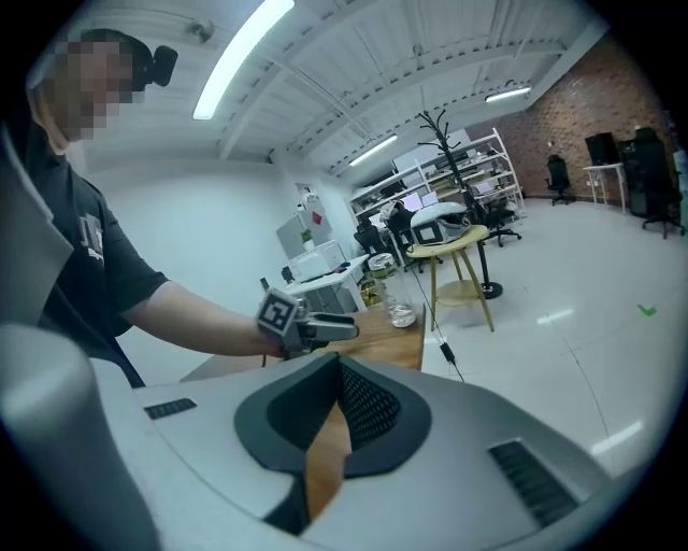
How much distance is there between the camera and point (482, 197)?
7.438 ft

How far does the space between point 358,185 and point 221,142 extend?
13.648 feet

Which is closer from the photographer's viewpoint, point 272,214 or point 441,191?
point 272,214

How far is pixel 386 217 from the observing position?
7.631 feet

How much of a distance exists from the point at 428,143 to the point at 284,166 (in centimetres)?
218.7

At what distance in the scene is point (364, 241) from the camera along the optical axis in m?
3.104

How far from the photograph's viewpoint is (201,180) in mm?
1420

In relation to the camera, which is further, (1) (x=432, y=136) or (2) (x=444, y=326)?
(1) (x=432, y=136)

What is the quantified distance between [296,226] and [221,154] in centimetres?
146.7

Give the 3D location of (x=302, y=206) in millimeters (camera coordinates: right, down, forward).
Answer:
(-520, -910, 2052)

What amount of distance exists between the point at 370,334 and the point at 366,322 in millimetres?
67

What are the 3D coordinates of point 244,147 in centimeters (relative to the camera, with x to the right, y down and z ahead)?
(-148.0, -192.8, 189.6)

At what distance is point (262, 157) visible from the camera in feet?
7.428

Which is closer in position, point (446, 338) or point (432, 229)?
point (432, 229)

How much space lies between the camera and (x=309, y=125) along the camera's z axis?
81.75 inches

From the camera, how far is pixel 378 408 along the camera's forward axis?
2.63 inches

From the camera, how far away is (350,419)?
0.080 m

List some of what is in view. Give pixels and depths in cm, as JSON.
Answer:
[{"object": "bottle", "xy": [400, 301], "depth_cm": 35.9}]
